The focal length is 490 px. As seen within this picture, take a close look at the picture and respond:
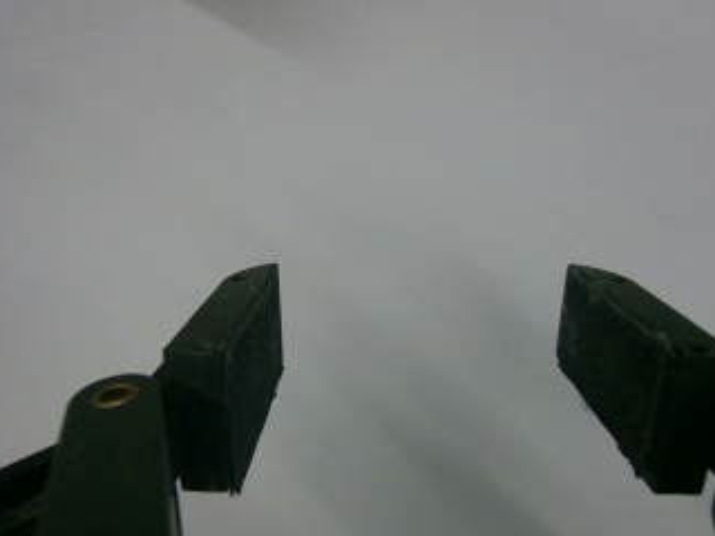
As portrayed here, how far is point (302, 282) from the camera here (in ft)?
0.600

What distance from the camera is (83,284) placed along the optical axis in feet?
0.617

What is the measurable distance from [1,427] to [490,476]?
0.523 ft

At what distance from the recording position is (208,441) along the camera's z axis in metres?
0.071

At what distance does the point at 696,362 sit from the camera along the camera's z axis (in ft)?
0.213

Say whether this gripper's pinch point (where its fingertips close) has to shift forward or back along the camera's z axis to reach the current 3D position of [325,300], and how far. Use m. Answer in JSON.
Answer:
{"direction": "forward", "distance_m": 0.067}

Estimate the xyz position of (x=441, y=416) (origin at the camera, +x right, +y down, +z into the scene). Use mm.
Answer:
(27, 48, 156)

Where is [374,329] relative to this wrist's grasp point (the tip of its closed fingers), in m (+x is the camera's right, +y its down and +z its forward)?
(-0.008, 0.013, 0.060)

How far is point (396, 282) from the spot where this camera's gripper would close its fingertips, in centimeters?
6.8

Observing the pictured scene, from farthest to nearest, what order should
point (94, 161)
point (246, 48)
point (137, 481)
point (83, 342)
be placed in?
point (246, 48)
point (94, 161)
point (83, 342)
point (137, 481)

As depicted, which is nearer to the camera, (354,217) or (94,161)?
(354,217)

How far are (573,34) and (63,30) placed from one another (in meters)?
0.270

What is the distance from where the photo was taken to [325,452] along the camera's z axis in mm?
153

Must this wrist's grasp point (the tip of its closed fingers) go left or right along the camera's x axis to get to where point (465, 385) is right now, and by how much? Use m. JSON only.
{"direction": "right", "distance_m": 0.022}

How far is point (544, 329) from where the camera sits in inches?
6.58

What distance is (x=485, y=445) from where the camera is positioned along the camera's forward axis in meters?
0.150

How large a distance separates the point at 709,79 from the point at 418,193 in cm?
15.4

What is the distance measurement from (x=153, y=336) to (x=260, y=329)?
105 mm

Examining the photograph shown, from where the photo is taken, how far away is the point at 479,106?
0.221 metres

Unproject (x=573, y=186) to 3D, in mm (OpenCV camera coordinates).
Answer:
(89, -34, 196)

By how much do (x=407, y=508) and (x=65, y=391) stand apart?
4.74 inches

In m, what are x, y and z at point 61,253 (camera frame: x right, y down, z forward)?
(-0.117, -0.006, 0.196)

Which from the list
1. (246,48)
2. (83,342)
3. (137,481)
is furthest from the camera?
(246,48)

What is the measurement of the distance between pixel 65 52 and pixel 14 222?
0.108 metres

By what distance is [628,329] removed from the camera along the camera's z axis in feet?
0.252

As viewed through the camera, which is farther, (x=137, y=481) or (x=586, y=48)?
(x=586, y=48)
